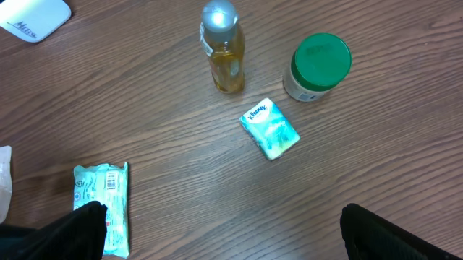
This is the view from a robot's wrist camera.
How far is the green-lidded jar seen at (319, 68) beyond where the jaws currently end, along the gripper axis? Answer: 20.3 centimetres
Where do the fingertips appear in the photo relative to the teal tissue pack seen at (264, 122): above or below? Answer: below
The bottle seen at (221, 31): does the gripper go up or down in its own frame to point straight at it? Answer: up
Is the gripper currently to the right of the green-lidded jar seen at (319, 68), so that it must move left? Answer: nope
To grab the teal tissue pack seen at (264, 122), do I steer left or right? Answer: right
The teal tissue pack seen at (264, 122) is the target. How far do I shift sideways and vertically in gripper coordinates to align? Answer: right 4.6 centimetres and down 5.4 centimetres
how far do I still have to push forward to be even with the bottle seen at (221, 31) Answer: 14.8 centimetres
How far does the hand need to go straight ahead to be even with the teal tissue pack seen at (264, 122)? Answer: 22.5 centimetres
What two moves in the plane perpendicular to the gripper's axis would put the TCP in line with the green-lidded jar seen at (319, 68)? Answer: right 10.2 centimetres and up 2.3 centimetres
